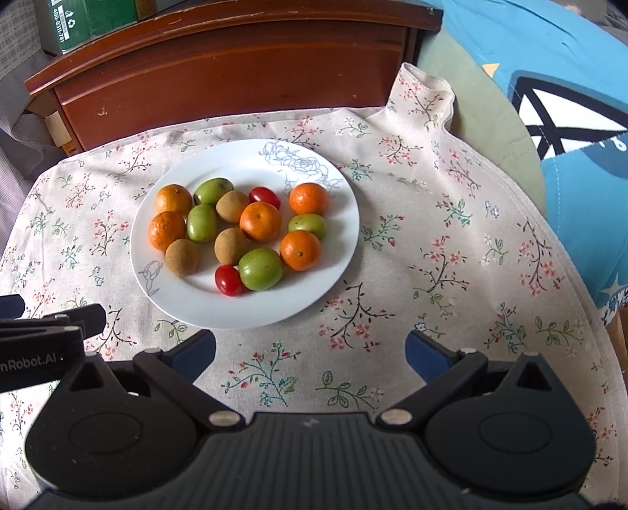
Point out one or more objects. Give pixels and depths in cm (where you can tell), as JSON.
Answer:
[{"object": "dark wooden cabinet", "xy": [235, 66], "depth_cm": 25.8}, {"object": "floral tablecloth", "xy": [451, 255], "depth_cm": 24.3}, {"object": "blue cushion", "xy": [568, 98]}, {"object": "green box", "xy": [90, 19]}, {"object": "white plate", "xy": [204, 306], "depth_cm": 20.4}]

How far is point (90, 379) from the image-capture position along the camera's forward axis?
0.064 meters

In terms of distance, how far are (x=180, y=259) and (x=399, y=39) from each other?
32.1cm

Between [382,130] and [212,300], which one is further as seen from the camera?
[382,130]

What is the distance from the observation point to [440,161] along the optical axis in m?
0.275

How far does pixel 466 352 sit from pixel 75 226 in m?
0.374

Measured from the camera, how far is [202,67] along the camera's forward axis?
24.9cm

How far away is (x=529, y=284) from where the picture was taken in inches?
6.83

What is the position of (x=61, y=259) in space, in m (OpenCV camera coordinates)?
(-0.276, -0.005, 0.234)

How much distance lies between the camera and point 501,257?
21.0 cm

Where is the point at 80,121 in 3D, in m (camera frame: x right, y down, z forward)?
(-0.299, -0.184, 0.254)

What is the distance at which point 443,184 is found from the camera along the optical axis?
284 mm

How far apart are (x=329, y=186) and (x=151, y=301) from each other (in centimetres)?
18.3

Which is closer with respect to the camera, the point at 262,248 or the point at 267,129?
the point at 262,248

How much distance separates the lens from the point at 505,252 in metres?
0.203

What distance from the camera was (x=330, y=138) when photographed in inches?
12.48

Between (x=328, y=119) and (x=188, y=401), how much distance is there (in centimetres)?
34.3

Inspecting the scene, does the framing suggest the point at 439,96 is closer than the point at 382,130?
Yes
